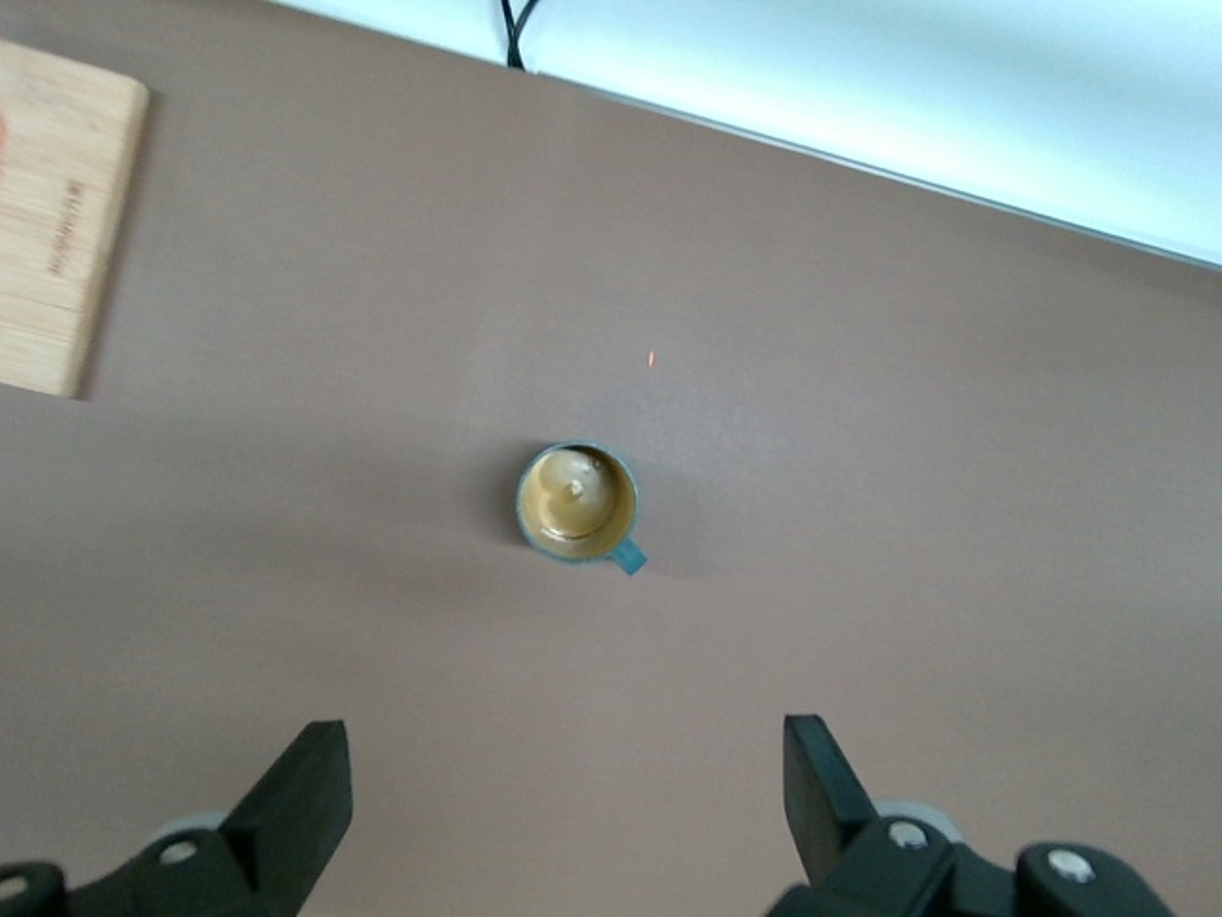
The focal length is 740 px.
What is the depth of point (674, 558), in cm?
59.4
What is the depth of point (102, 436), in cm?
55.0
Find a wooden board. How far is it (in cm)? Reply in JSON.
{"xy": [69, 115], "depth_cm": 52.8}
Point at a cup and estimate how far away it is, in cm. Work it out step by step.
Location: (579, 497)
Edge pixels: (517, 490), (636, 512)
Size in pixels = √((636 - 517)² + (512 - 490)²) = 121 px
True size ≈ 9.2 cm
Distance from the camera = focal length · true size / size in pixels = 740 · 9.2 / 121 = 56.3 cm
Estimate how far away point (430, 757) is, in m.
0.579
